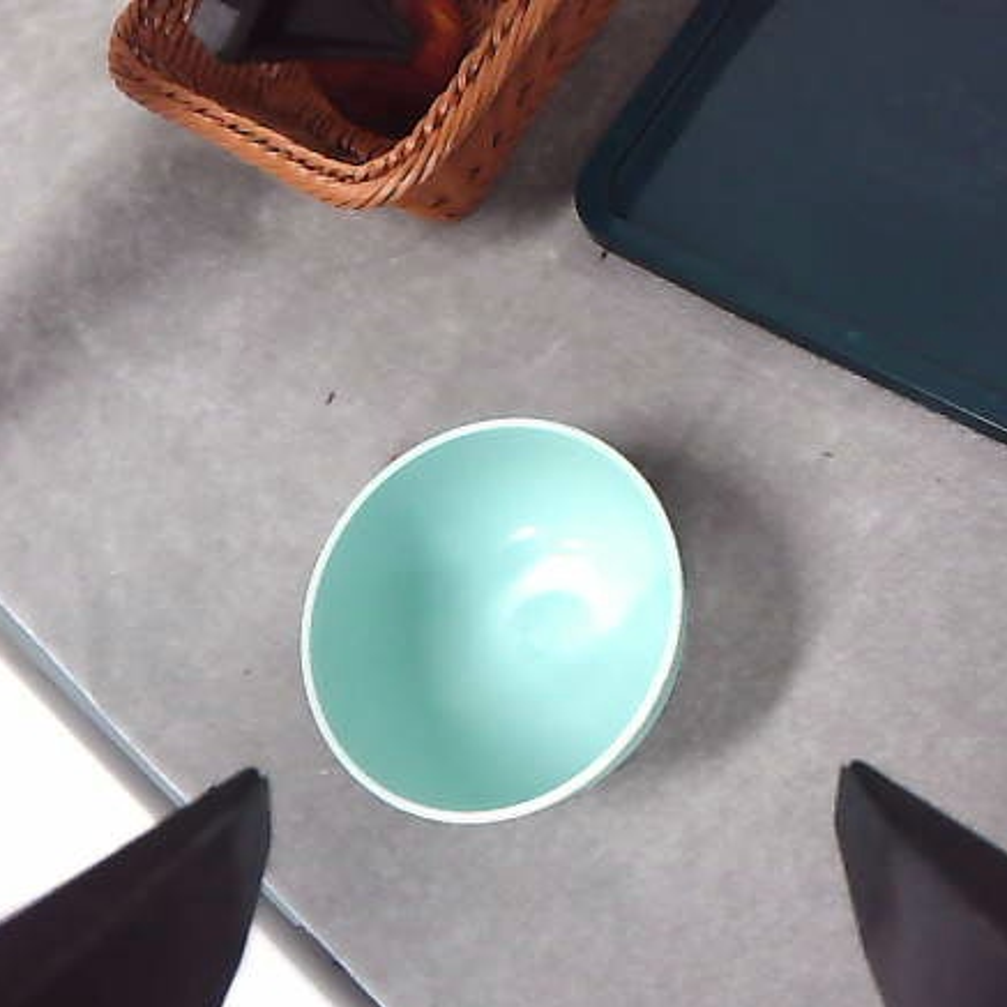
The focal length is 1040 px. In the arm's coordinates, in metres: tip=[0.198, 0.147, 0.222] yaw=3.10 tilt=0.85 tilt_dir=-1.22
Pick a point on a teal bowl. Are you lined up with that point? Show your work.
Teal bowl: pixel (496, 621)
Spot straight below the gripper: (830, 910)
Error right in the picture ≈ -0.102 m
Error up in the picture ≈ 0.094 m
Picture right, in the arm's axes = (cos(yaw), sin(yaw)) = (cos(3.10), sin(3.10)) = (-0.999, 0.042)
Picture up, in the arm's axes = (-sin(yaw), cos(yaw)) = (-0.042, -0.999)
Move = error right × picture right + error up × picture up = -0.102 × (-0.999, 0.042) + 0.094 × (-0.042, -0.999) = (0.098, -0.098) m
Goal = tip + move = (0.198, 0.147) + (0.098, -0.098) = (0.296, 0.049) m
Length of the move = √(0.098² + (-0.098)²) = 0.139 m
Lined up (within 0.02 m)? 0.139 ≥ 0.02, so no
